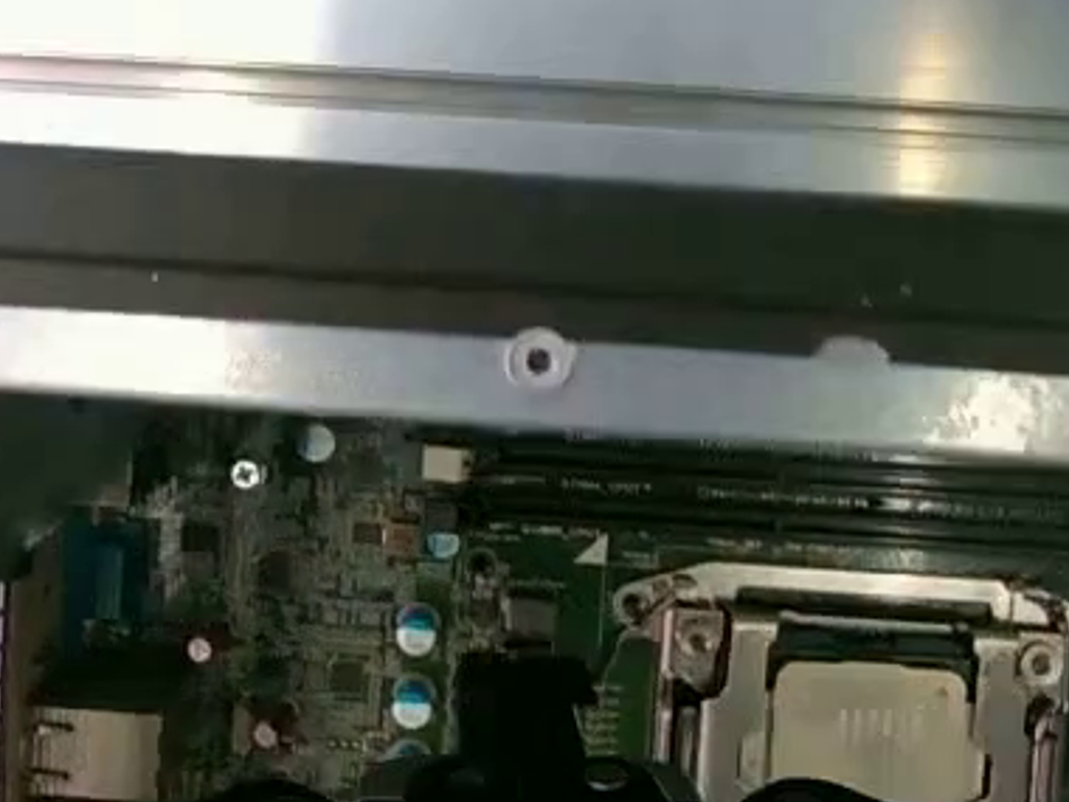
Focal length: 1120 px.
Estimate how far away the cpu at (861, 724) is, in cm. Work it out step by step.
Actual size ~ 4.5 cm
Opposite edges: (772, 701), (981, 756)
Size in pixels = sqrt((981 - 772)**2 + (756 - 701)**2) = 216 px
Depth = focal length * actual size / size in pixels = 1120 * 4.5 / 216 = 23.3 cm
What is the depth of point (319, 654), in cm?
23.6
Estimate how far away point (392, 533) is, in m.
0.234
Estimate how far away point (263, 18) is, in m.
0.092
